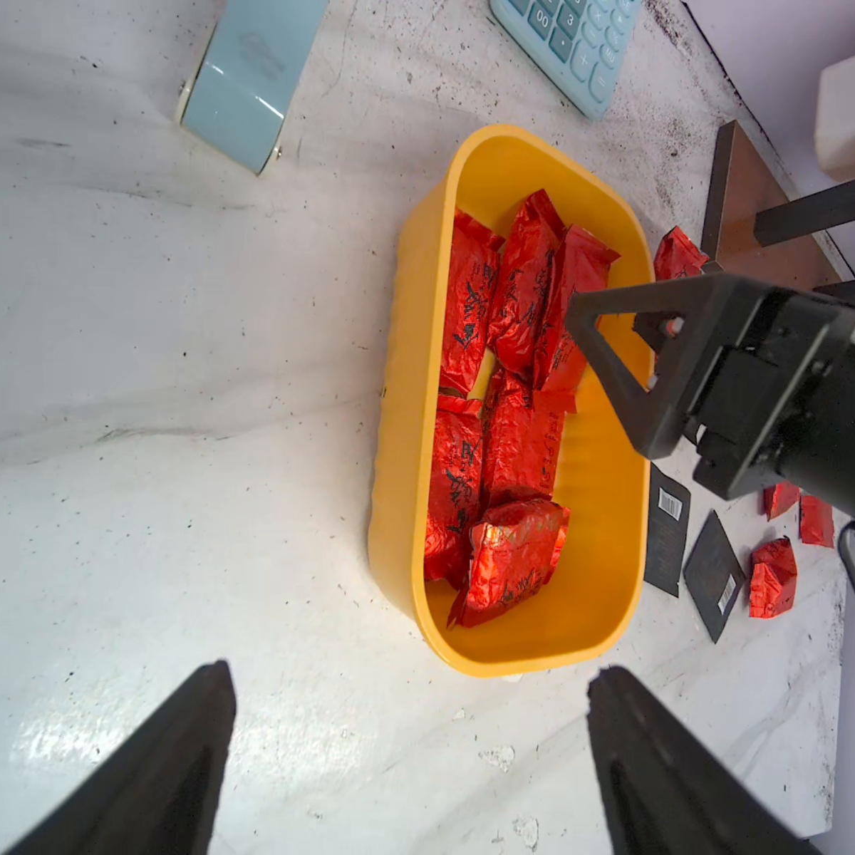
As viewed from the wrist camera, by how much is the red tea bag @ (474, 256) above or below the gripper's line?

Approximately 44 mm up.

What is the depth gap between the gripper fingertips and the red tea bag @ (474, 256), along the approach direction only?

Something like 216 mm.

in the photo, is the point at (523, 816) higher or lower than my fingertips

In the photo, the point at (523, 816) appears lower than the fingertips.

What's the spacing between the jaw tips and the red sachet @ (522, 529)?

Looks like 171 mm.

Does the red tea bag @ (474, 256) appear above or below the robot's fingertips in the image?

In the image, the red tea bag @ (474, 256) is above the robot's fingertips.

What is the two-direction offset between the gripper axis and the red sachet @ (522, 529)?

Shift 56 mm right and 76 mm down.

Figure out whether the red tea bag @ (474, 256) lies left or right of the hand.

Right, judging by the image.

